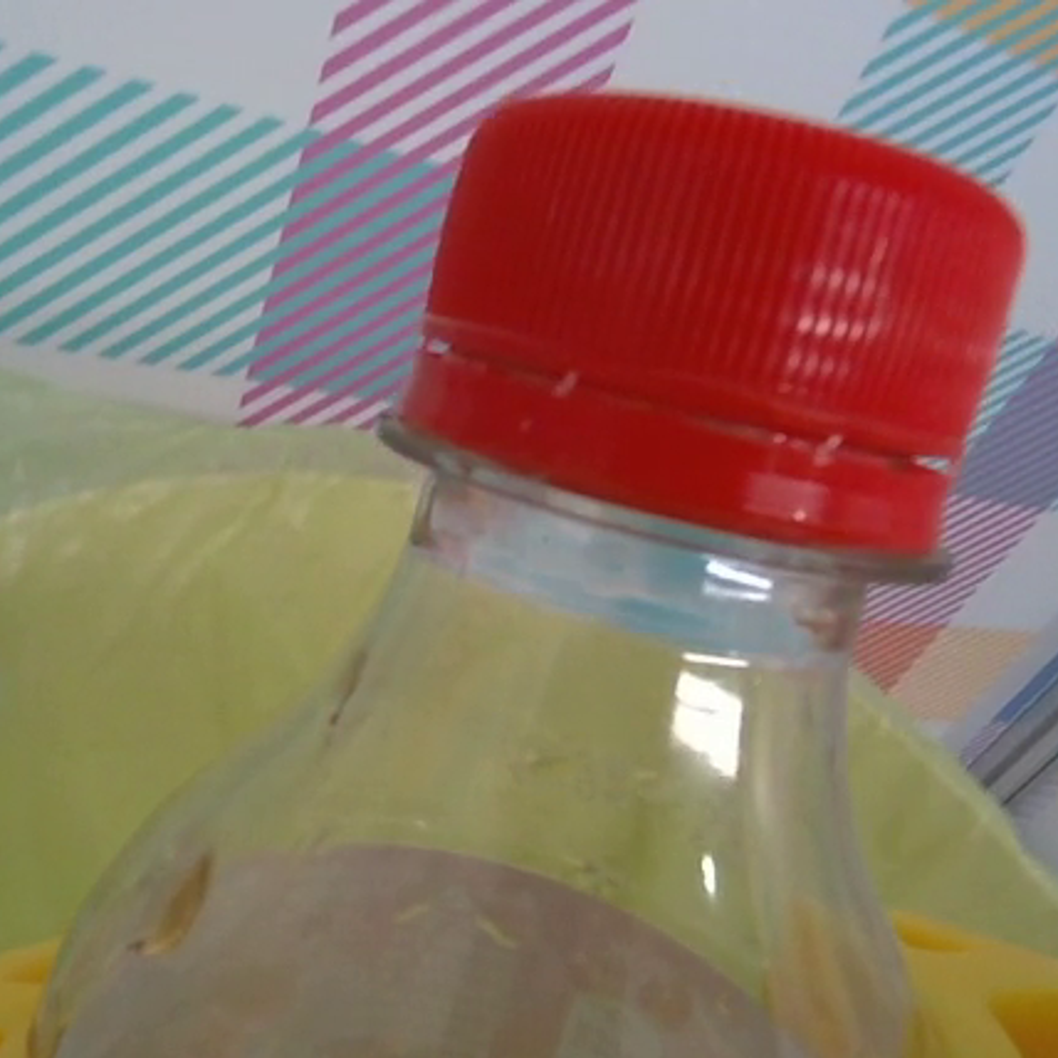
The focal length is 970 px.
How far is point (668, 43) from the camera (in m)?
0.298
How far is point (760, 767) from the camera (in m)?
0.063
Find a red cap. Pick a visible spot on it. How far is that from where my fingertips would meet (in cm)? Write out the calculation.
Where the fingertips would meet: at (466, 963), depth ≈ 9.3 cm
Red cap: at (710, 315), depth ≈ 5.3 cm
Ahead = object depth - fingertip depth = 5.3 - 9.3 = -4.0 cm
Right of the fingertips ≈ 1.3 cm
Down from the fingertips ≈ -5.1 cm
Total distance = √(ahead² + right² + down²) = √((-4.0)² + 1.3² + (-5.1)²) = 6.6 cm
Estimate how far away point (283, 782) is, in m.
0.066
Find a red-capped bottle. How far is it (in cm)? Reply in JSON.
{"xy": [530, 915], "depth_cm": 5.7}
